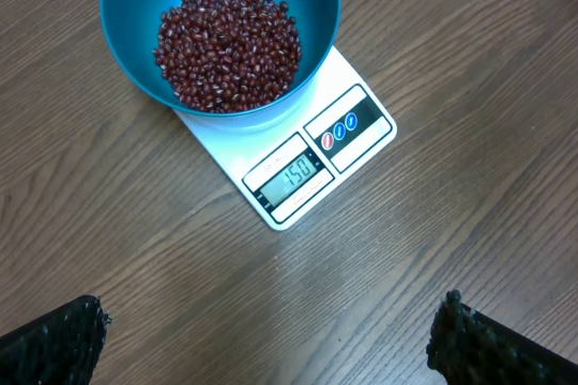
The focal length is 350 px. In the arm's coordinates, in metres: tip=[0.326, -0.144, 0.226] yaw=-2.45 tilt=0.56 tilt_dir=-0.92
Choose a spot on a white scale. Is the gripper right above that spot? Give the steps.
White scale: at (290, 149)
Going straight down, the gripper lands at: (267, 255)
Gap right in the image ≈ 0.020 m
Gap up in the image ≈ 0.096 m
Image right, in the arm's axes = (cos(yaw), sin(yaw)) = (cos(-2.45), sin(-2.45)) = (-0.770, -0.638)
Image up, in the arm's axes = (-sin(yaw), cos(yaw)) = (0.638, -0.770)
Move = gap right · image right + gap up · image up = 0.020 · (-0.770, -0.638) + 0.096 · (0.638, -0.770) = (0.046, -0.087) m
New position = tip + move = (0.326, -0.144) + (0.046, -0.087) = (0.372, -0.231) m
Length of the move = √(0.046² + (-0.087)²) = 0.098 m
Lined up (within 0.02 m)? 0.098 ≥ 0.02, so no
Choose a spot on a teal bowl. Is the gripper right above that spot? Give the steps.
Teal bowl: at (131, 16)
Going straight down, the gripper lands at: (267, 255)
Gap right in the image ≈ -0.105 m
Gap up in the image ≈ 0.183 m
Image right, in the arm's axes = (cos(yaw), sin(yaw)) = (cos(-2.45), sin(-2.45)) = (-0.770, -0.638)
Image up, in the arm's axes = (-sin(yaw), cos(yaw)) = (0.638, -0.770)
Move = gap right · image right + gap up · image up = -0.105 · (-0.770, -0.638) + 0.183 · (0.638, -0.770) = (0.198, -0.074) m
New position = tip + move = (0.326, -0.144) + (0.198, -0.074) = (0.524, -0.218) m
Length of the move = √(0.198² + (-0.074)²) = 0.211 m
Lined up (within 0.02 m)? 0.211 ≥ 0.02, so no
